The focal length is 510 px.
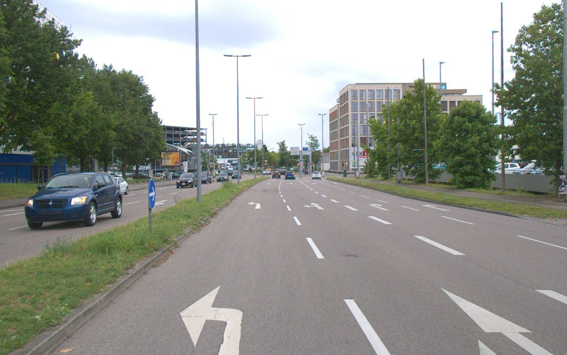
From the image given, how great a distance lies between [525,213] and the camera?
19.5 meters

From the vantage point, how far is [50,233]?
43.4 ft

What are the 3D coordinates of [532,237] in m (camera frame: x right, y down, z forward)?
(6.36, 1.45, 13.02)

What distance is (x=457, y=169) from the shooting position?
39586 mm

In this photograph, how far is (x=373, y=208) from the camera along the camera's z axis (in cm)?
2249

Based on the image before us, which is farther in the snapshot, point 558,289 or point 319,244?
point 319,244

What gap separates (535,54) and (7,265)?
1060 inches

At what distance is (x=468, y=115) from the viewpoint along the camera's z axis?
3943 cm

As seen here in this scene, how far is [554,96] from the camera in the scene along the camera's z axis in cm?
2752

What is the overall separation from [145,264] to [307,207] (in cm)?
1536

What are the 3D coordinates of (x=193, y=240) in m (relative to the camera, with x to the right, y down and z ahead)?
(-2.00, 1.33, 11.47)

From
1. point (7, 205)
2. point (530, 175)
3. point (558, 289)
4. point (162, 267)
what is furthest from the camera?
point (530, 175)

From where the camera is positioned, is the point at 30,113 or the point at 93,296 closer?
the point at 93,296

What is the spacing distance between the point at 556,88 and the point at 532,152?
321cm

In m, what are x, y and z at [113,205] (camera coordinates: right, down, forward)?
(-5.53, 0.87, 16.73)

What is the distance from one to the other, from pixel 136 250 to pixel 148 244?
0.33 meters

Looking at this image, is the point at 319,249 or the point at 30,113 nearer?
the point at 319,249

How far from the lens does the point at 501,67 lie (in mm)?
31845

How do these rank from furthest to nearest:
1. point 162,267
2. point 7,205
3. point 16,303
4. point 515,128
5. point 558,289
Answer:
point 7,205, point 515,128, point 162,267, point 558,289, point 16,303

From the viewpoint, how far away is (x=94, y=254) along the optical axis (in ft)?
27.2

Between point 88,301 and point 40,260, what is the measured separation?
2.83 metres

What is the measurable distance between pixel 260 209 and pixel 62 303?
54.4ft

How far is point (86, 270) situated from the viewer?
700 centimetres
